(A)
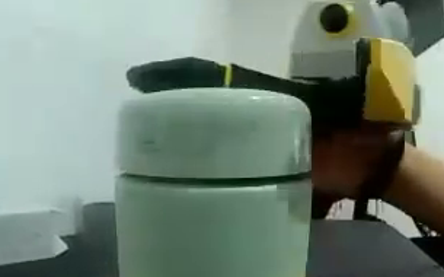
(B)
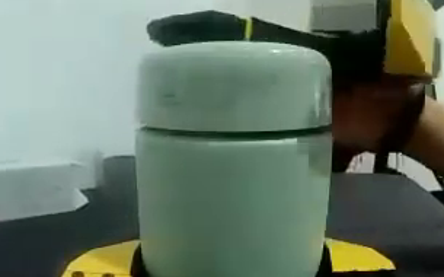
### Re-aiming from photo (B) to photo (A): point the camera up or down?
up

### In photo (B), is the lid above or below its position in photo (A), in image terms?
above

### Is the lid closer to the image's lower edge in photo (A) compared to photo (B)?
yes

